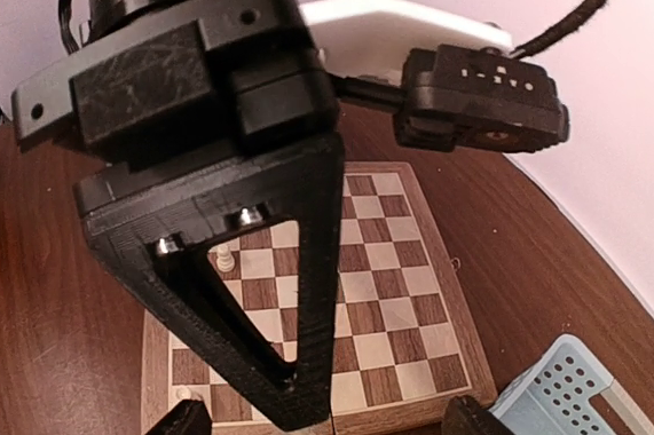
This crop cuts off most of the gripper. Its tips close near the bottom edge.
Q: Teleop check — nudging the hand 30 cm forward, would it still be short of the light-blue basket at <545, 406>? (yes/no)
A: no
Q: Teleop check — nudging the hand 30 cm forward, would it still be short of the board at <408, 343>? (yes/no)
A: no
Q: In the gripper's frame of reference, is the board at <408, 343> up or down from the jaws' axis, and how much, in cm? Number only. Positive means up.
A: -13.6
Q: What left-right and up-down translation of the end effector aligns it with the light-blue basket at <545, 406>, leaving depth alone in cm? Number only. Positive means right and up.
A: [+20.9, -19.5]
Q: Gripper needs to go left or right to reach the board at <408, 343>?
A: right
